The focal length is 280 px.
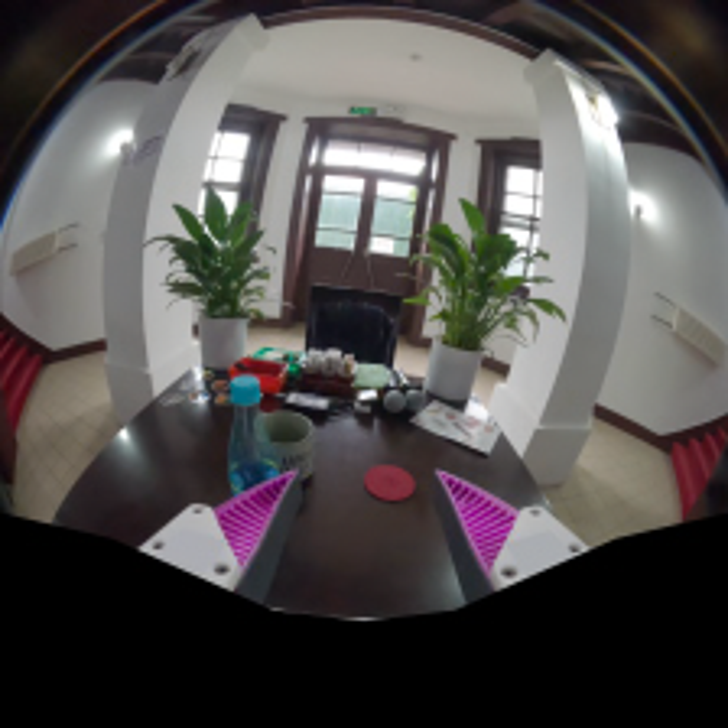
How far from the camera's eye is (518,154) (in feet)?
7.960

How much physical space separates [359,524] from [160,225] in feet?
4.997

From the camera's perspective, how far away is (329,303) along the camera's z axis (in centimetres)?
127.3

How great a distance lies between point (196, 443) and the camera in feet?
1.568

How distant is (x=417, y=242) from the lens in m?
3.498

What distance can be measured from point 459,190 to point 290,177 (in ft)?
7.103

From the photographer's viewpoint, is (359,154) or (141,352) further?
(359,154)

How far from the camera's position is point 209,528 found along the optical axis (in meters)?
0.075

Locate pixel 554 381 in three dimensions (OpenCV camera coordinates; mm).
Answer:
(901, 93, 1140)

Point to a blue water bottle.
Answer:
[245,424]

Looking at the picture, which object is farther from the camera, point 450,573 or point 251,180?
point 251,180

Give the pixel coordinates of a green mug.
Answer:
[287, 437]

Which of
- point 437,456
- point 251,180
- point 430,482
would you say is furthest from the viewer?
point 251,180

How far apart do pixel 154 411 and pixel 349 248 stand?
356.6 centimetres

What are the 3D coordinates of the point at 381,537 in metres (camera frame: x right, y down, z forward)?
(0.023, 0.255, 0.356)

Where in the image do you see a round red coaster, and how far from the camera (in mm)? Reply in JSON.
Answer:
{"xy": [391, 482], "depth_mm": 462}

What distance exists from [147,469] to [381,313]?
103.1 cm

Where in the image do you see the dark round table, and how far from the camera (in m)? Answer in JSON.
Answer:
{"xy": [342, 537], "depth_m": 0.350}

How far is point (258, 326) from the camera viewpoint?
376.2cm

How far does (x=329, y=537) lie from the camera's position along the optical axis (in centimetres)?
34.7

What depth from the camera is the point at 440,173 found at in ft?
9.417
